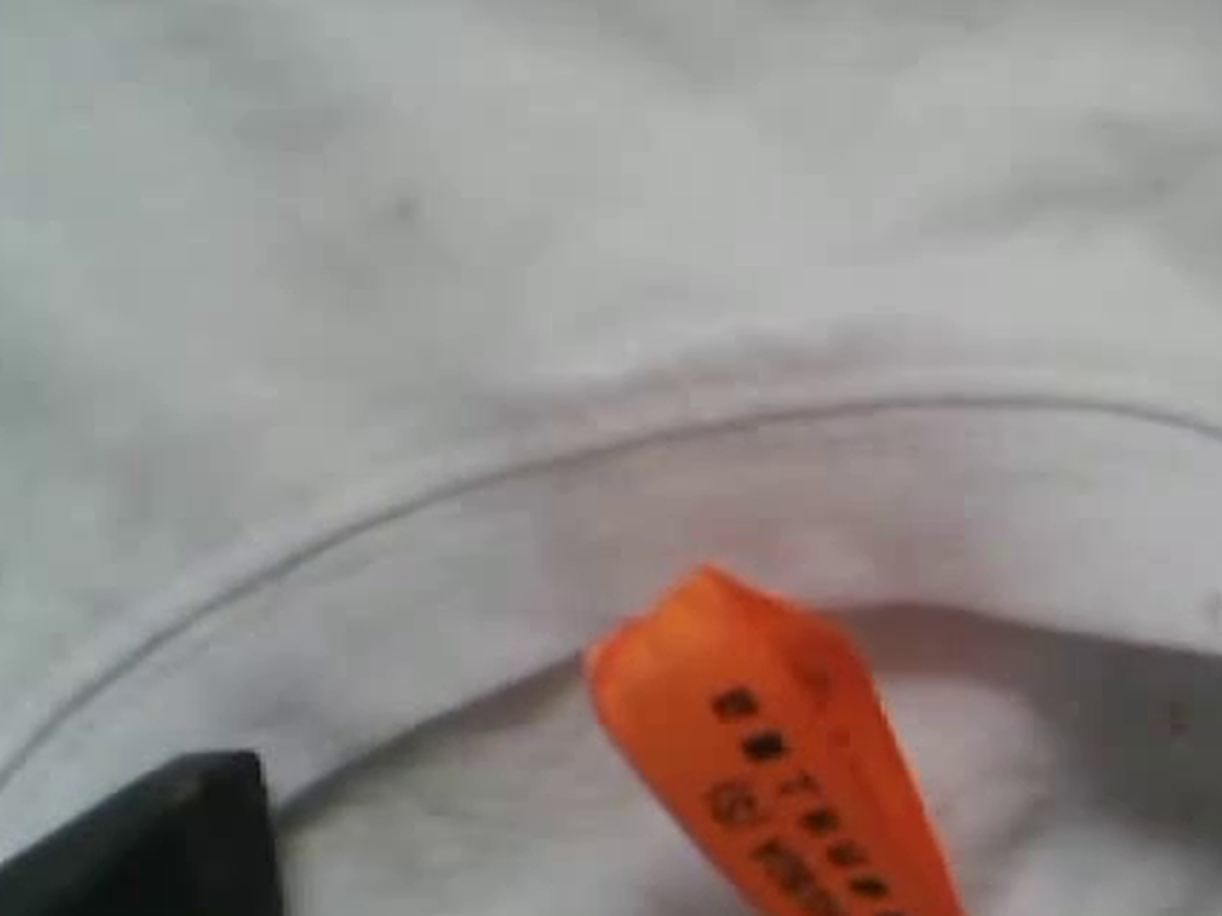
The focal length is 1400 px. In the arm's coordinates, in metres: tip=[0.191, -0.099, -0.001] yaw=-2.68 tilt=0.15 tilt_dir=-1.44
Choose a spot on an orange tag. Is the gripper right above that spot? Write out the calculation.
Orange tag: at (799, 814)
Where the gripper would land: (841, 853)
Error right in the image ≈ -0.004 m
Error up in the image ≈ 0.014 m
Image right, in the arm's axes = (cos(yaw), sin(yaw)) = (cos(-2.68), sin(-2.68)) = (-0.895, -0.445)
Image up, in the arm's axes = (-sin(yaw), cos(yaw)) = (0.445, -0.895)
Move = error right * image right + error up * image up = -0.004 * (-0.895, -0.445) + 0.014 * (0.445, -0.895) = (0.010, -0.011) m
Target = tip + move = (0.191, -0.099) + (0.010, -0.011) = (0.201, -0.110) m
Distance to move = sqrt(0.010^2 + (-0.011)^2) = 0.015 m
Lined up (within 0.02 m)? 0.015 < 0.02, so yes
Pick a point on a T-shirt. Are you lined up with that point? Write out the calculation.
T-shirt: at (1166, 284)
Where the gripper would land: (841, 853)
Error right in the image ≈ 0.027 m
Error up in the image ≈ 0.048 m
Image right, in the arm's axes = (cos(yaw), sin(yaw)) = (cos(-2.68), sin(-2.68)) = (-0.895, -0.445)
Image up, in the arm's axes = (-sin(yaw), cos(yaw)) = (0.445, -0.895)
Move = error right * image right + error up * image up = 0.027 * (-0.895, -0.445) + 0.048 * (0.445, -0.895) = (-0.003, -0.055) m
Target = tip + move = (0.191, -0.099) + (-0.003, -0.055) = (0.188, -0.154) m
Distance to move = sqrt((-0.003)^2 + (-0.055)^2) = 0.055 m
Lined up (within 0.02 m)? 0.055 >= 0.02, so no
